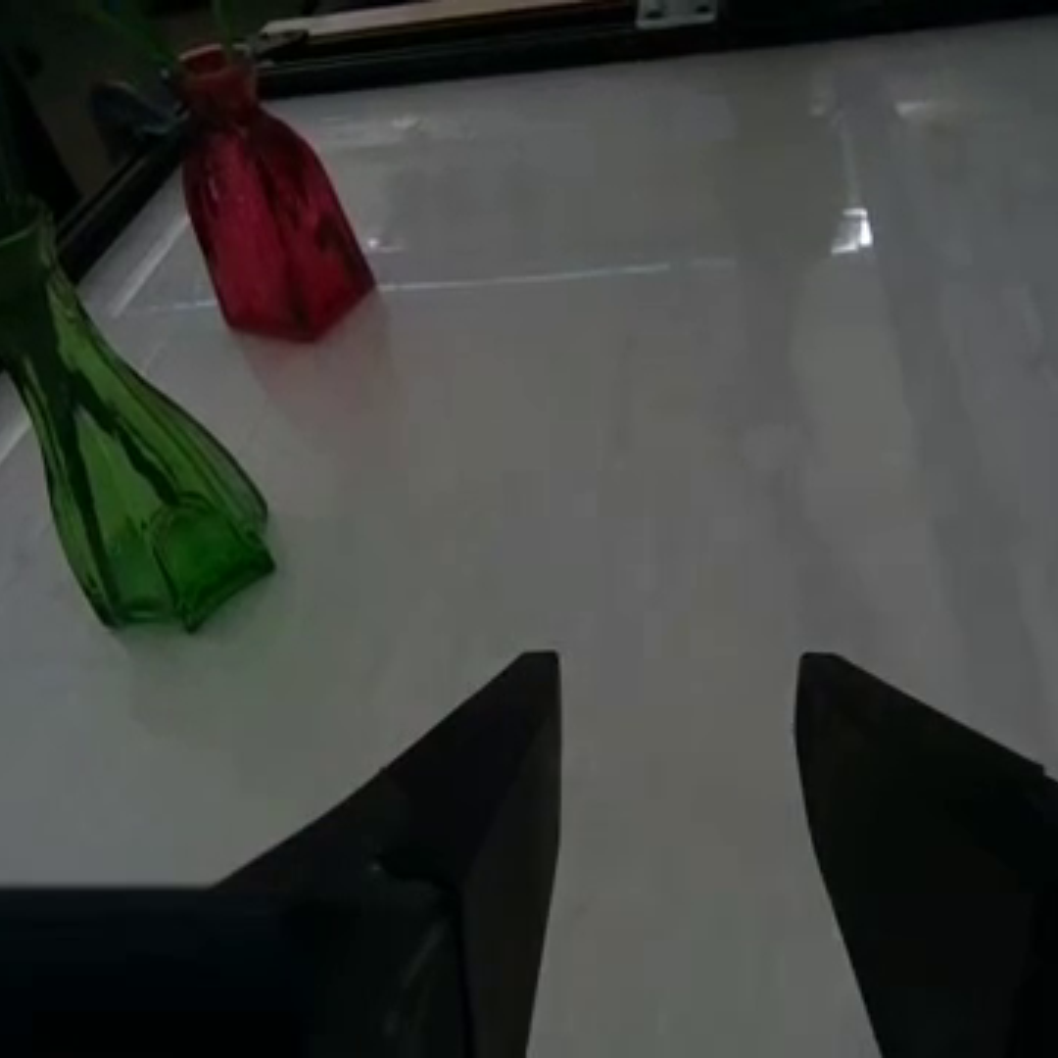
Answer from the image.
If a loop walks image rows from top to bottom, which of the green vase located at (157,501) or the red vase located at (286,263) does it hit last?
The green vase

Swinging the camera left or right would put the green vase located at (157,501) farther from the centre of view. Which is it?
Right

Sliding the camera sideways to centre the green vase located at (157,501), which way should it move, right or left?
Left

